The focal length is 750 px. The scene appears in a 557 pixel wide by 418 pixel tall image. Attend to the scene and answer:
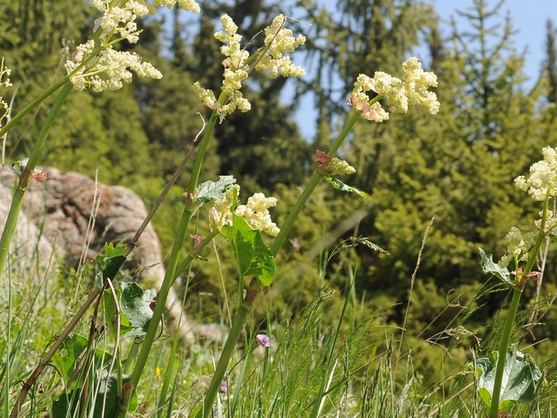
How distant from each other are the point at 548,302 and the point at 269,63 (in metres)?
1.24

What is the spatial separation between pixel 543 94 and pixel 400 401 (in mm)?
5581

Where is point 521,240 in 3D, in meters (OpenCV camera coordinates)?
(0.41, 0.05, 1.28)

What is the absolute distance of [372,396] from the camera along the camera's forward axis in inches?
86.1

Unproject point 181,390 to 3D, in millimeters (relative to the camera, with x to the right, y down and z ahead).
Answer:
(-327, 608, 2588)

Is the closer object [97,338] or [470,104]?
[97,338]

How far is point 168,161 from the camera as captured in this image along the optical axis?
23945 millimetres

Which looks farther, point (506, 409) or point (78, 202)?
point (78, 202)

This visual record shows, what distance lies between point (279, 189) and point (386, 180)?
2284 millimetres

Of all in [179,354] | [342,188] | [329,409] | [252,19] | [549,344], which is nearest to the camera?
[342,188]

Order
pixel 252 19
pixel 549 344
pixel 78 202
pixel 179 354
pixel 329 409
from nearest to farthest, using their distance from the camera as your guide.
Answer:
pixel 329 409
pixel 179 354
pixel 549 344
pixel 78 202
pixel 252 19

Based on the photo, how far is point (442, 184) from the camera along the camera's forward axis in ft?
22.5

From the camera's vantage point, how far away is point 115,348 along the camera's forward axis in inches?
51.5

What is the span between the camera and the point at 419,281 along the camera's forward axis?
20.4ft

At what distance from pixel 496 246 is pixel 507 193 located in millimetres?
520

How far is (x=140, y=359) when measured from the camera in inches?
53.7

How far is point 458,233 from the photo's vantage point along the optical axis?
21.1ft

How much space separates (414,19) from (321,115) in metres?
1.96

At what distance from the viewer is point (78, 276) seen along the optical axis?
7.01 ft

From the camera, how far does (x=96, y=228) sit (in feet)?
20.2

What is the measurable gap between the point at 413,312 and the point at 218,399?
14.1 ft

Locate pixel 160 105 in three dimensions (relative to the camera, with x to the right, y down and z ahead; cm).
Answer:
(-407, -355, 2563)

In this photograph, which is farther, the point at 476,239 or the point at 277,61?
the point at 476,239
